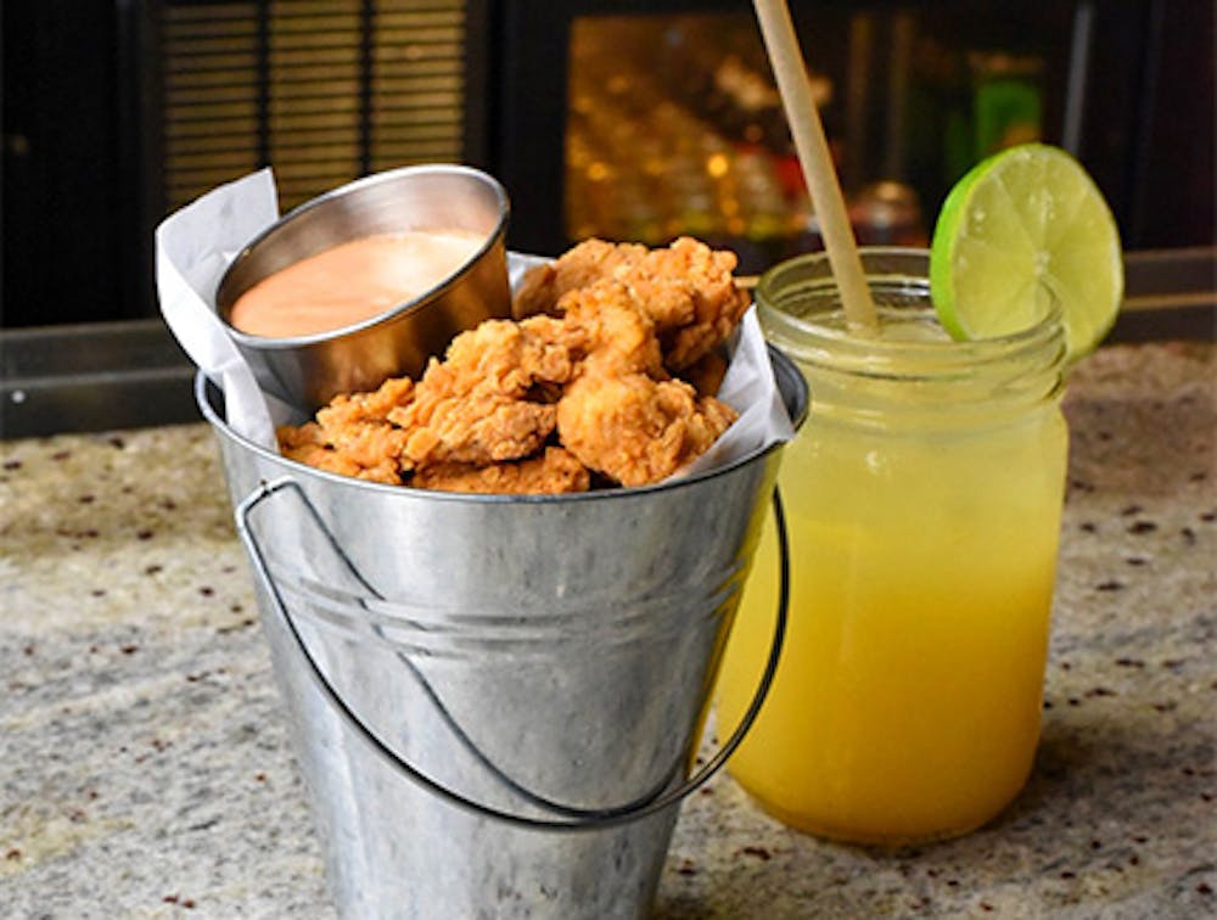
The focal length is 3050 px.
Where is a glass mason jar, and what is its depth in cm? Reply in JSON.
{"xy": [903, 565], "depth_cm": 70.5}
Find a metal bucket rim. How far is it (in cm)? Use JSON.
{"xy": [526, 500], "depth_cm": 59.6}
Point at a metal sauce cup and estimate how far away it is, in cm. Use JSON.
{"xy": [398, 324], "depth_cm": 62.7}
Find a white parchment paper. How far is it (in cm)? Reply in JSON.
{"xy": [258, 413], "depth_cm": 63.6}
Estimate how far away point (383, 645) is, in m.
0.624
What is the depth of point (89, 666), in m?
0.786
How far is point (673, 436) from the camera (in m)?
0.618
